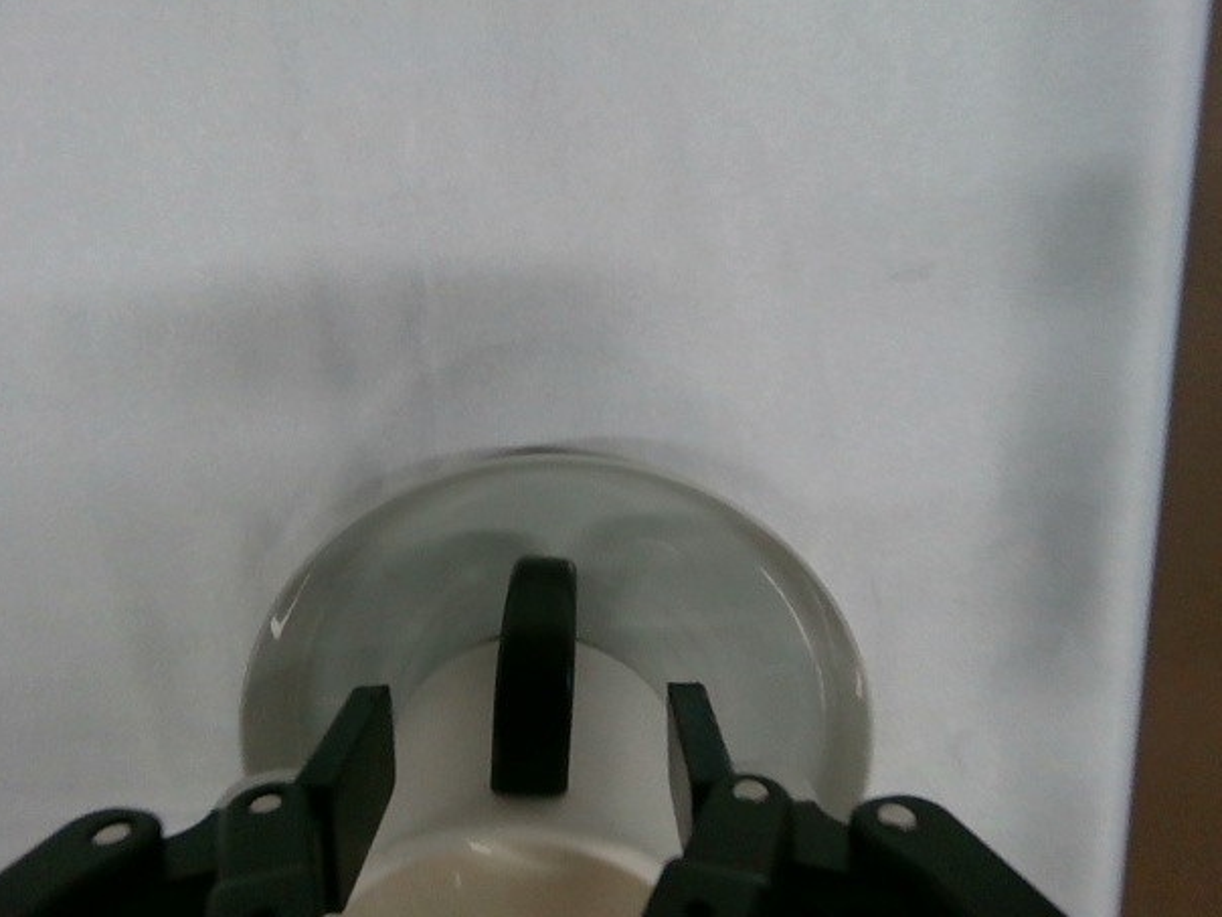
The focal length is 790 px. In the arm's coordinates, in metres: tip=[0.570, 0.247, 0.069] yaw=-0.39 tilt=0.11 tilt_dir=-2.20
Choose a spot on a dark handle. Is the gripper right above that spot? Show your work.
Dark handle: pixel (531, 671)
Where the gripper would land: (528, 719)
Gap right in the picture ≈ 0.001 m
Gap up in the picture ≈ 0.011 m
Picture right, in the arm's axes = (cos(yaw), sin(yaw)) = (cos(-0.39), sin(-0.39)) = (0.925, -0.380)
Picture up, in the arm's axes = (-sin(yaw), cos(yaw)) = (0.380, 0.925)
Move = gap right × picture right + gap up × picture up = 0.001 × (0.925, -0.380) + 0.011 × (0.380, 0.925) = (0.005, 0.010) m
Target = tip + move = (0.570, 0.247) + (0.005, 0.010) = (0.575, 0.257) m
Distance to move = √(0.005² + 0.010²) = 0.011 m
Lined up (within 0.02 m)? 0.011 < 0.02, so yes
